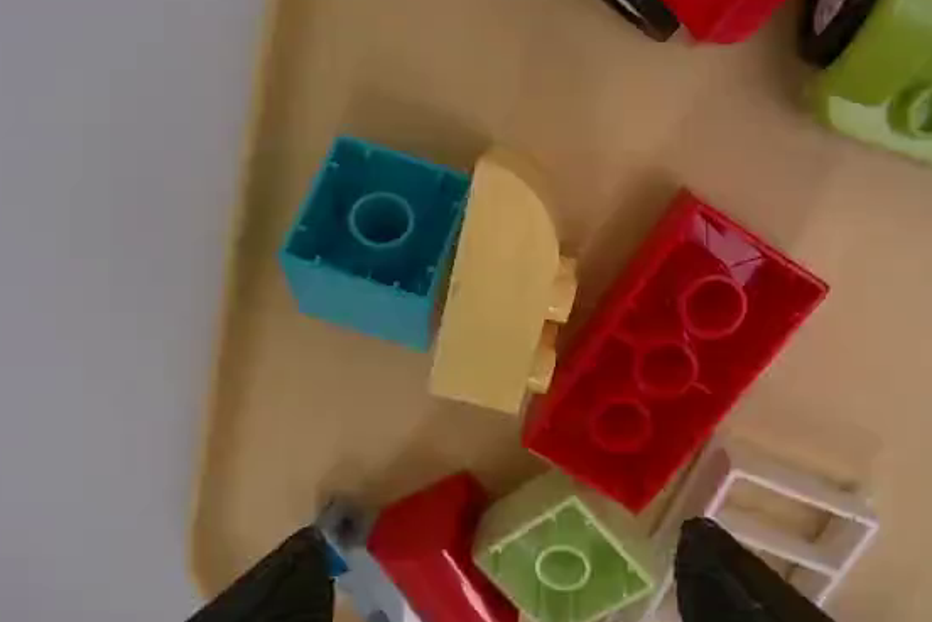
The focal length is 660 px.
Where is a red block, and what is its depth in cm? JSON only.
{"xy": [674, 354], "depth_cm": 14.2}
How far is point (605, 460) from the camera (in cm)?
15.0
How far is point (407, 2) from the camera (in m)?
0.14
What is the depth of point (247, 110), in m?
0.16
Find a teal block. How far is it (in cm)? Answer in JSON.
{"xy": [355, 301], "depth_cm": 13.9}
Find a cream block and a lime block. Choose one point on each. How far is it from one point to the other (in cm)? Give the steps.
Cream block: at (492, 296), depth ≈ 13.0 cm
Lime block: at (564, 556), depth ≈ 16.2 cm
Offset across the image ≈ 6.5 cm
Depth offset = 16.2 − 13.0 = 3.2 cm
Straight-line distance = √(offset across the image² + depth offset²) = √(6.5² + 3.2²) = 7.2 cm
